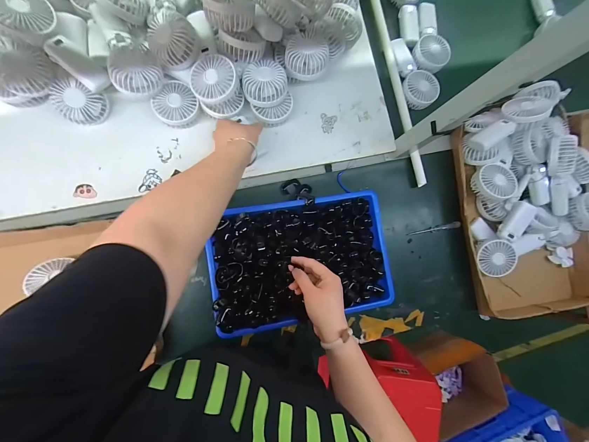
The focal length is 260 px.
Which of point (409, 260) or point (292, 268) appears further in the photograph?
point (409, 260)

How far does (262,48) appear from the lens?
0.510m

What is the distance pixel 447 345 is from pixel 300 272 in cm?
121.3

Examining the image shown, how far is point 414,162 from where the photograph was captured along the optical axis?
2.086 feet

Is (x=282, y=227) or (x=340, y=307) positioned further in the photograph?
(x=282, y=227)

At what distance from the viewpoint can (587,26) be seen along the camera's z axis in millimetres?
269

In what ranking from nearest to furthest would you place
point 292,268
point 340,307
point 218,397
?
point 218,397 → point 340,307 → point 292,268

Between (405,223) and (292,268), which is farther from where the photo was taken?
(405,223)

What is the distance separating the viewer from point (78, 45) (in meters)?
0.478

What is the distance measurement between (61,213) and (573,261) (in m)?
1.186

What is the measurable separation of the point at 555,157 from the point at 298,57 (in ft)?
1.898

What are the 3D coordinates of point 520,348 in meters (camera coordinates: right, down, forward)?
(1.243, 0.702, 1.456)

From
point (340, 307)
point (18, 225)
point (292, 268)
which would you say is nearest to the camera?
point (340, 307)

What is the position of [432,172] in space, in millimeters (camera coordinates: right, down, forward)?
(345, -120, 662)

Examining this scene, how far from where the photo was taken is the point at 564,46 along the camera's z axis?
0.954 ft

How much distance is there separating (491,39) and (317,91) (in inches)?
22.51

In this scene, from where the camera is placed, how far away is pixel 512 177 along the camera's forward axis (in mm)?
595

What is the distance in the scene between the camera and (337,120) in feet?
1.993

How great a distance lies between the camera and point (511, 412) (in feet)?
3.587

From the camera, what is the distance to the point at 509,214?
0.607m

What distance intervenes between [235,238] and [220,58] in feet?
1.096

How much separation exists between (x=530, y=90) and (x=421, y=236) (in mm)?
406

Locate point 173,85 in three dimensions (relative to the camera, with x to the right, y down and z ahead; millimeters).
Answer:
(-234, -262, 510)
